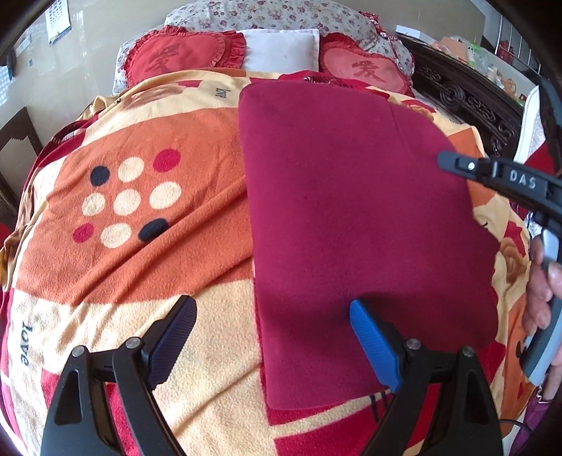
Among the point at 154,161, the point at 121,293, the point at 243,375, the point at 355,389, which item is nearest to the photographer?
the point at 355,389

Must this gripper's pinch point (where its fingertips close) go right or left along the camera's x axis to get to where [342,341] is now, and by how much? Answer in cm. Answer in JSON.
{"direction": "right", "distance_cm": 4.3}

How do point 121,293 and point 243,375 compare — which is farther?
point 121,293

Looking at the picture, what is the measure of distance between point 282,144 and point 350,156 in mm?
50

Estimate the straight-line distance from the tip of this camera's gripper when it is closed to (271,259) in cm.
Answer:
2.3

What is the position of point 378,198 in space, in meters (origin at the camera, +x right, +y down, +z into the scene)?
(0.075, -0.029, 0.135)

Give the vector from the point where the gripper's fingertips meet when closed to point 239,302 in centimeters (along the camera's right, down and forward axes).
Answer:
(-2.5, 1.4, 3.0)

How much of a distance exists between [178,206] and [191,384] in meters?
0.156

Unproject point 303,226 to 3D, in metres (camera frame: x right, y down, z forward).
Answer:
(0.019, -0.008, 0.130)

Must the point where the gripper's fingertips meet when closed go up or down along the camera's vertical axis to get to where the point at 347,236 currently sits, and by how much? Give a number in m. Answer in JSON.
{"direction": "up", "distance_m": 0.037}

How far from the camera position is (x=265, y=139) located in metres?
0.147

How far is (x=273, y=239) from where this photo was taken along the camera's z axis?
0.438ft

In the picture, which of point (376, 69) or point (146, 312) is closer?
point (146, 312)

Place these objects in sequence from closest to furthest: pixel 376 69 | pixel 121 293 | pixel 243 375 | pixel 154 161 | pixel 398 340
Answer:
pixel 398 340
pixel 243 375
pixel 121 293
pixel 154 161
pixel 376 69

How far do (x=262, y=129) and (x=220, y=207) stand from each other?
0.259ft

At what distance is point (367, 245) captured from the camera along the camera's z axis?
0.418 ft

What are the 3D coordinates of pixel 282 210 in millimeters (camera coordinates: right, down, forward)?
(7, -18, 134)

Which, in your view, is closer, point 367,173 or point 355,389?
point 355,389

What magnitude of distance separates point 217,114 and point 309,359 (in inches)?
10.46

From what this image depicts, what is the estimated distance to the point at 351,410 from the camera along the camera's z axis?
11.2cm

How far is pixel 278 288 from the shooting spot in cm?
12.7

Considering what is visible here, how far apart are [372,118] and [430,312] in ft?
0.542

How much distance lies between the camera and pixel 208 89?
0.277m

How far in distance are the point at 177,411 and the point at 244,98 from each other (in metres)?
0.265

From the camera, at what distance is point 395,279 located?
12.4 centimetres

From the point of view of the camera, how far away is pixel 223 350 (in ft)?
0.458

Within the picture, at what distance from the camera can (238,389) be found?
12.4 centimetres
